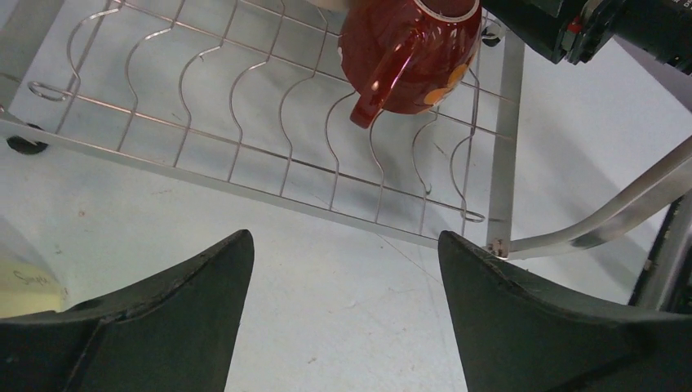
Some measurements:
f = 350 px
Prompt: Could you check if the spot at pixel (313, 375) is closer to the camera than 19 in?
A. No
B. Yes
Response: B.

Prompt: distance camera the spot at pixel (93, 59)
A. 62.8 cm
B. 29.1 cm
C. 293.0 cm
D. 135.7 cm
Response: B.

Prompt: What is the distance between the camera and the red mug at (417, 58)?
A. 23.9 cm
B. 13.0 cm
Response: A.

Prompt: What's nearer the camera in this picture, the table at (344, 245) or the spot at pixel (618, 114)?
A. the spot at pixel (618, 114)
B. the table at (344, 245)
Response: B.

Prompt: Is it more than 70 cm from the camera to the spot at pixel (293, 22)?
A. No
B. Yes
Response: A.

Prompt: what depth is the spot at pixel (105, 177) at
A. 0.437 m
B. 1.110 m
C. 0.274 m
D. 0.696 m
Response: C.

